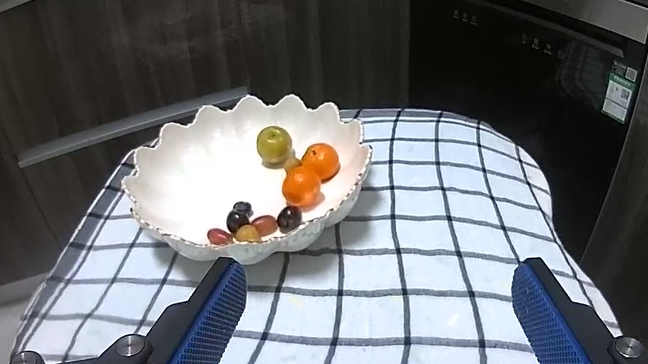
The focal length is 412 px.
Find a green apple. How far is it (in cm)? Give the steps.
Position in the image: (275, 145)
Endpoints: (271, 125), (276, 167)
Size in the image = √((276 − 271)² + (167 − 125)²) = 42 px
Physical size ≈ 5.4 cm
Distance = focal length × physical size / size in the image = 412 × 5.4 / 42 = 53.0 cm
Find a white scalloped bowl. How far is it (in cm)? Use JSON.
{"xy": [187, 169], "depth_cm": 49.0}
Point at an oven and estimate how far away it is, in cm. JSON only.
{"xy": [526, 61], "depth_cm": 67.7}
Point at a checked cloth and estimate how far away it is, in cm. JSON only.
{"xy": [406, 342], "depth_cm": 31.2}
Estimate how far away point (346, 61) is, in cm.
97.9
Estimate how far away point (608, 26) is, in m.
0.501
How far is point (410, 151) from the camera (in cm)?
55.8
